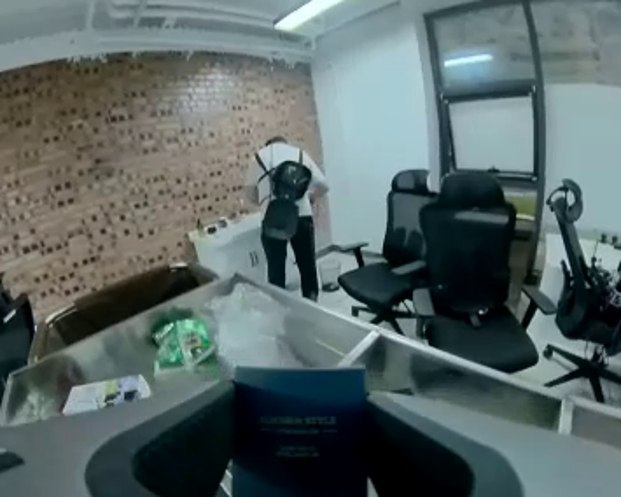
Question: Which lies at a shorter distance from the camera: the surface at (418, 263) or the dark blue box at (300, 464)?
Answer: Depth-wise, of the surface at (418, 263) and the dark blue box at (300, 464), the nearer is the dark blue box at (300, 464).

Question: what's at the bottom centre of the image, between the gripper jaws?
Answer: a dark blue box with small lettering

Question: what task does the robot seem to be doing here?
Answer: It seems to be picking up or placing an item at a divided bin.

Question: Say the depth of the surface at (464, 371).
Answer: In this image, the depth of the surface at (464, 371) is roughly 0.22 metres.

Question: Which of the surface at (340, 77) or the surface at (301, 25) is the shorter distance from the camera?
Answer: Looking at the surface at (340, 77) and the surface at (301, 25), the camera sits closer to the surface at (301, 25).

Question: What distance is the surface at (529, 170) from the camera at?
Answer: The depth at the surface at (529, 170) is 1.90 metres.

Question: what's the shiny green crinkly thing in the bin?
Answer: looks like a green plastic packet

